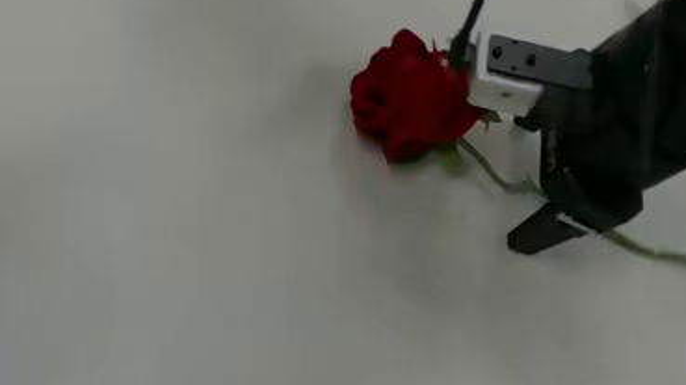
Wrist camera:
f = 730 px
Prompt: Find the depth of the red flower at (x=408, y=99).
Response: Approx. 44.3 cm

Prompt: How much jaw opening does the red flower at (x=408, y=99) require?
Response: Approx. 7.7 cm

